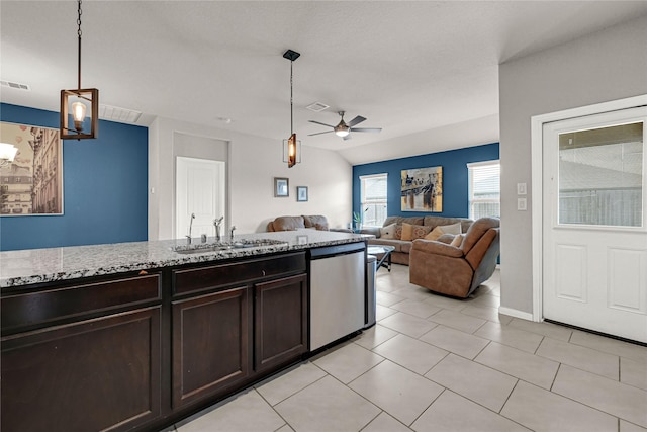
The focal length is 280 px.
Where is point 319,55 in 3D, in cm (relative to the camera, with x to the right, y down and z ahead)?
(-4, -171, 301)

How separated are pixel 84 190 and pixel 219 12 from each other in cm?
439

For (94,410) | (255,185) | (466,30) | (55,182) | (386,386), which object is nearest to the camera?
(94,410)

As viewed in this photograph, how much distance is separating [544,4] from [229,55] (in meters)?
2.88

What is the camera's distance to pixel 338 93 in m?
4.04

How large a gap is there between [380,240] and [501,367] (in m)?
4.60

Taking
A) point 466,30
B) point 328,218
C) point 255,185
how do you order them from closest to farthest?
point 466,30
point 255,185
point 328,218

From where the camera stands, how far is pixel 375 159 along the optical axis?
7969 millimetres

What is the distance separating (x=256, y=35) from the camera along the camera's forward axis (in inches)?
105

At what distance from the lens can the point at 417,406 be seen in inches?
68.1

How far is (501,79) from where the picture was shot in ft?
10.6

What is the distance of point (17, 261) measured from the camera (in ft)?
4.67

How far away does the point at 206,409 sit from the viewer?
67.8 inches

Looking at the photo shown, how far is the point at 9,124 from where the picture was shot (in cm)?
433

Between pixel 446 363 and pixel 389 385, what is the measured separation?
57 centimetres

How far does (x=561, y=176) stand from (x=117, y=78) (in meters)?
5.25

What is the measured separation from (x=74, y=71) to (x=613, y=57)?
5.60 m

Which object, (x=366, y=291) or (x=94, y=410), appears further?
(x=366, y=291)

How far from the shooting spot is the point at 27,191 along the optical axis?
14.6 feet

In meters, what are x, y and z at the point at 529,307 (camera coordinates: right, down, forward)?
(2.22, 0.98, 3.04)

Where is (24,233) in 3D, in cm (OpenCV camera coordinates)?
(-471, 27, 445)

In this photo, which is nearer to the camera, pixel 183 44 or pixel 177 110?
pixel 183 44

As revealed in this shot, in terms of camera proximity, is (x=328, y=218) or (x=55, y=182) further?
(x=328, y=218)
